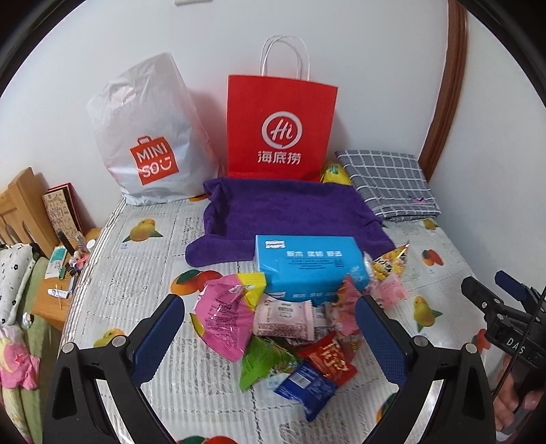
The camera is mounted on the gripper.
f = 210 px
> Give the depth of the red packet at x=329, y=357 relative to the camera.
The camera is 0.206 m from the red packet at x=329, y=357.
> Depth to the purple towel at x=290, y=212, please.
About 0.441 m.
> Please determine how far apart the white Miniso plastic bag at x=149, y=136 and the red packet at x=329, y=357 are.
It's about 0.453 m.
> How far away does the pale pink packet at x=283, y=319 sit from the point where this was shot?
Estimated at 0.229 m.
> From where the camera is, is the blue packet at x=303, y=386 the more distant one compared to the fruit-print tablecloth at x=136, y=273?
No
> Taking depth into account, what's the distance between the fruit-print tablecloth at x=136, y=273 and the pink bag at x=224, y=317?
0.191 m
